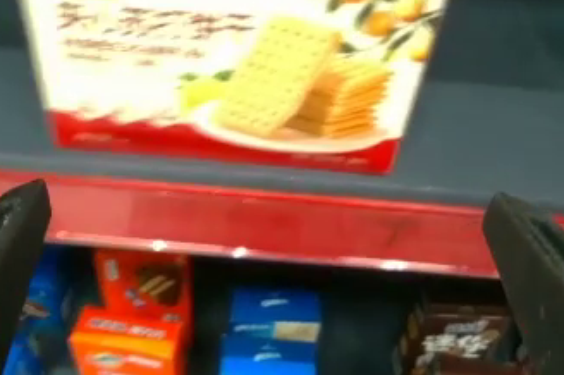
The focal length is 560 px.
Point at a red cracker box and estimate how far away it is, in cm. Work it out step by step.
Location: (239, 33)
Edge pixels: (30, 48), (434, 48)
Span in the image = 434 - 30 = 404 px
Physical span ≈ 20.1 cm
Distance from the camera = focal length · physical span / span in the image = 560 · 20.1 / 404 = 27.9 cm
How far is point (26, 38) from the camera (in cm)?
42.3
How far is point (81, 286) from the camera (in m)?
0.739
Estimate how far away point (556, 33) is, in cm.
45.9
